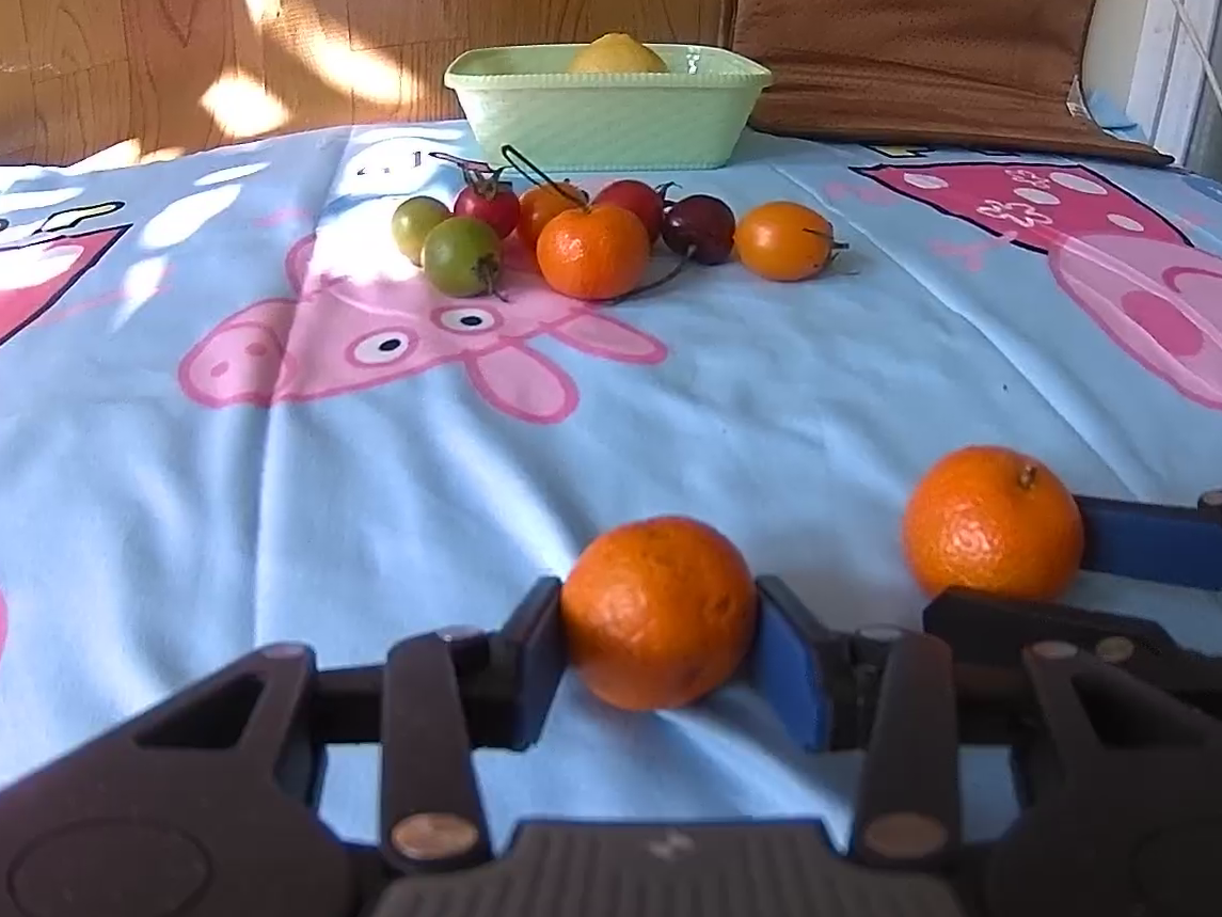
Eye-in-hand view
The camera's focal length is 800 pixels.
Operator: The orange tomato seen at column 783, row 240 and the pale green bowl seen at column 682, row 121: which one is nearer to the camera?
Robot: The orange tomato.
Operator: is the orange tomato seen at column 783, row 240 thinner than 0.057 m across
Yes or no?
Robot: Yes.
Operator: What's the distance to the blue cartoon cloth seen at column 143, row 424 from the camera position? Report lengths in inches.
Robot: About 7.8 in.
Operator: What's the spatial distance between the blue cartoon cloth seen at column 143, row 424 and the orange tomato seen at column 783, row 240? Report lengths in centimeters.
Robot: About 22.3 cm.
